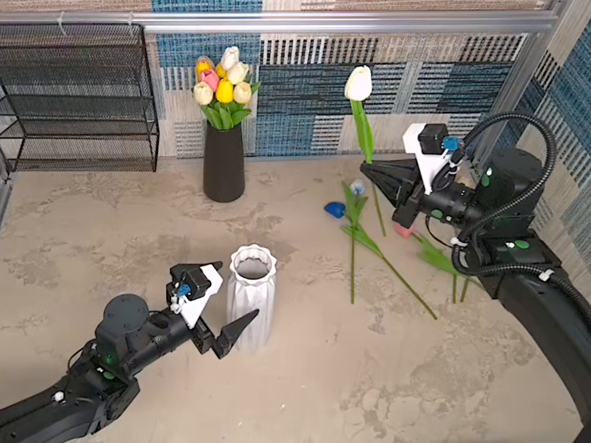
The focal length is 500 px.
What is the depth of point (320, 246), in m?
1.06
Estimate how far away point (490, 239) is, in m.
0.61
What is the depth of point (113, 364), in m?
0.65
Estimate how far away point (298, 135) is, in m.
1.24
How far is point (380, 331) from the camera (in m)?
0.95
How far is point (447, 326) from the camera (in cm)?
96.0
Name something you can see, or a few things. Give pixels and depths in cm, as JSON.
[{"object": "black cylindrical vase", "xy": [224, 152], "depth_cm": 108.0}, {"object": "black wire shelf rack", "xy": [101, 113], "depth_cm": 117.2}]
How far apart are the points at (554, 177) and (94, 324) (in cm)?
94.7
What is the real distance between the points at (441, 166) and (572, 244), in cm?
51.8
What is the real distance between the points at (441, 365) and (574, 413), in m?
0.22
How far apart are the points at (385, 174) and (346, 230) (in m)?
0.39
